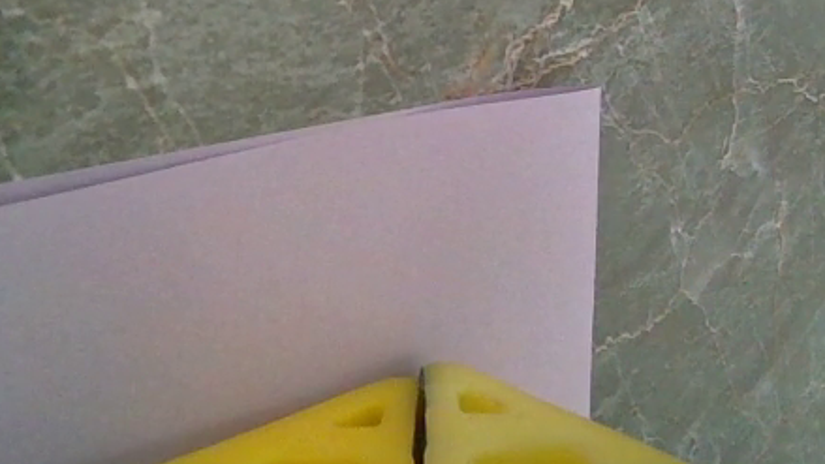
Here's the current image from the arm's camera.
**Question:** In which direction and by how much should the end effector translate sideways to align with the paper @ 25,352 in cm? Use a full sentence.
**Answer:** The left-right offset of the paper @ 25,352 with respect to the end effector is 3.5 cm to the left.

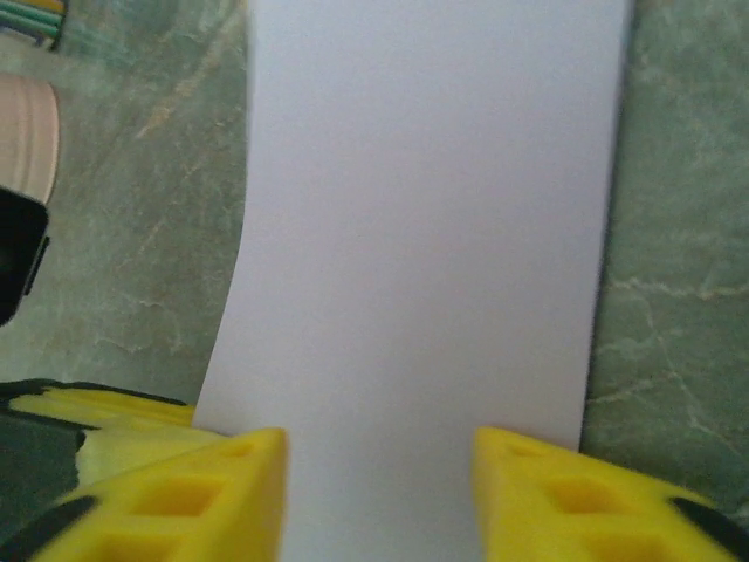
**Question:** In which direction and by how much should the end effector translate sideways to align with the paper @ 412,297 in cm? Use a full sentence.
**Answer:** The left-right offset of the paper @ 412,297 with respect to the end effector is 0.8 cm to the right.

